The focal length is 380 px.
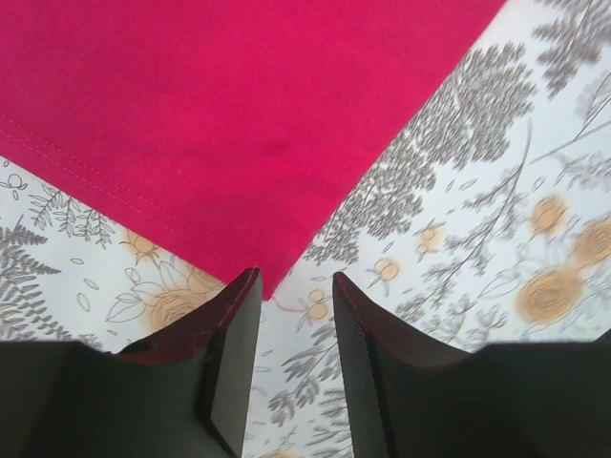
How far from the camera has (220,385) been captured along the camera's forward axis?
0.08 metres

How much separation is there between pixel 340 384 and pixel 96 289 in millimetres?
160

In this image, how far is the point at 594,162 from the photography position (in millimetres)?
195

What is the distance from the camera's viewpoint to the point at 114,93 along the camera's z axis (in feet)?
0.55

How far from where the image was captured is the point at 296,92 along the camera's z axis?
17.2 cm

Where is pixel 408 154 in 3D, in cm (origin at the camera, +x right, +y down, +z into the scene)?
(5.5, -3.9, 18.8)

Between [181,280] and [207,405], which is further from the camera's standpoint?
[181,280]

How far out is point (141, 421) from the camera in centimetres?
4.7

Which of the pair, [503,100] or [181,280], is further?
[181,280]

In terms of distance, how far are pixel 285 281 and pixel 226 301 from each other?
0.11 meters

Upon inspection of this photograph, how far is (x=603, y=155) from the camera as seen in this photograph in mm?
194

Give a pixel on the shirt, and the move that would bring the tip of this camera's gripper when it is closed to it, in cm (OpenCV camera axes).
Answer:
(221, 124), offset (-3.5, -6.9, 2.7)

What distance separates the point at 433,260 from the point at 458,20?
121 mm

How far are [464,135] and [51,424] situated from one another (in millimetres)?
198

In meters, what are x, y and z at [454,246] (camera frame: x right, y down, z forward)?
(0.088, 0.008, 0.210)

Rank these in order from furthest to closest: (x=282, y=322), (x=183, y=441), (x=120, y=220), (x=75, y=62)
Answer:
(x=282, y=322)
(x=120, y=220)
(x=75, y=62)
(x=183, y=441)

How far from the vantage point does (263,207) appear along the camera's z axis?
193mm

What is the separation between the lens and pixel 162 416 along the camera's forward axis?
54 millimetres
